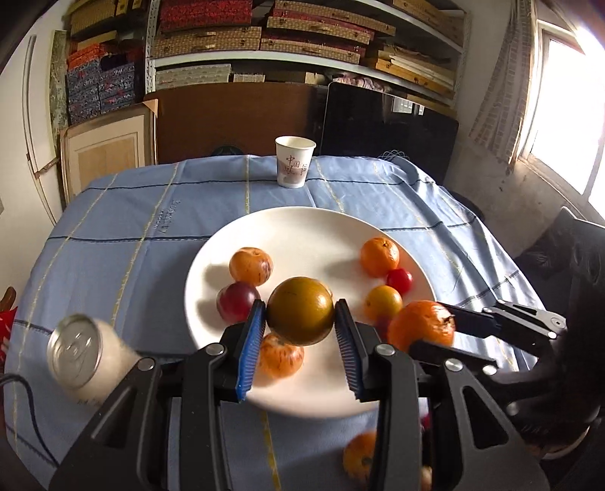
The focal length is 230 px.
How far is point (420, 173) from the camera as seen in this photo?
1.780 feet

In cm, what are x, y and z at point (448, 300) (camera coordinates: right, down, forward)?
(20.5, 7.0, 26.7)

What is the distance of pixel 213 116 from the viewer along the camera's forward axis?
37.98 inches

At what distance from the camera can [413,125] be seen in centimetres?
112.7

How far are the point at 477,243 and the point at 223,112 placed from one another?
3.797ft

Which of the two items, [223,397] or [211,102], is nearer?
[223,397]

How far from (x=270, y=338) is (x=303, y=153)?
31.4cm

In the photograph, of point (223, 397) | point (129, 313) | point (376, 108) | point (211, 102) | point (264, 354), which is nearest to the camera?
point (223, 397)

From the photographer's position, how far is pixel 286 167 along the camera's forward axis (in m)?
0.396

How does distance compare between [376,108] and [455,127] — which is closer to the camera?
[376,108]

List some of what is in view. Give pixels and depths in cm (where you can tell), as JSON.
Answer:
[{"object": "white plate", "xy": [302, 226], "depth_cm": 31.0}, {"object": "drink can", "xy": [81, 357]}, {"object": "paper cup", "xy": [294, 161], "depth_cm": 38.5}, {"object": "yellow-green round fruit", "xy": [300, 309], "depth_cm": 10.7}]

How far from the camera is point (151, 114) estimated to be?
2.675 feet

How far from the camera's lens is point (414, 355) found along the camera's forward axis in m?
0.110

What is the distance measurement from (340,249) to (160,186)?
35.4 cm

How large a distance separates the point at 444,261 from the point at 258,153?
1076 millimetres

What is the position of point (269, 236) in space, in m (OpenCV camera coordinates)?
(-0.038, -0.016, 0.289)

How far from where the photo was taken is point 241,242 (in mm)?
268

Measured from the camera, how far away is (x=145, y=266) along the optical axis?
0.803ft
